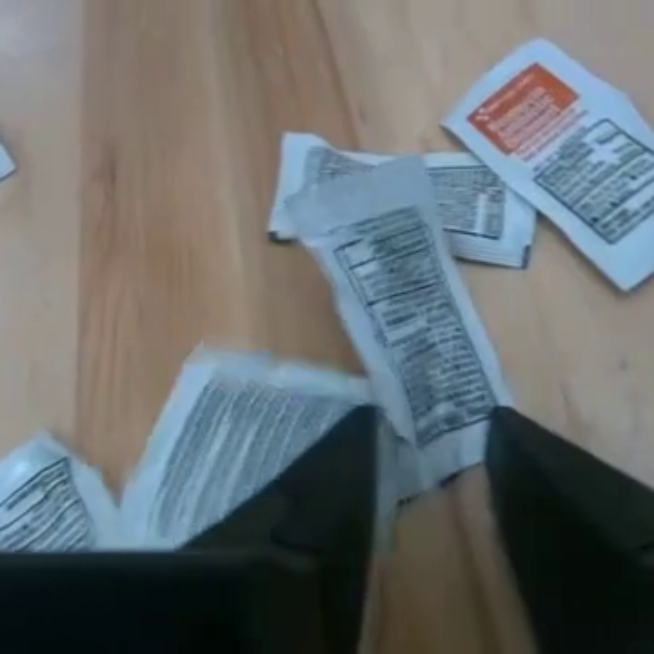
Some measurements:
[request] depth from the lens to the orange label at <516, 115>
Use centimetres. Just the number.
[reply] 14
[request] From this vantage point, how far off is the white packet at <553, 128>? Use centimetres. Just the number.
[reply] 14
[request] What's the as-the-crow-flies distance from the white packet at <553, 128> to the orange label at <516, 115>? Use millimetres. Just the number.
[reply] 9
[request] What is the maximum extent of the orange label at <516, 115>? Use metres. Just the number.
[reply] 0.02
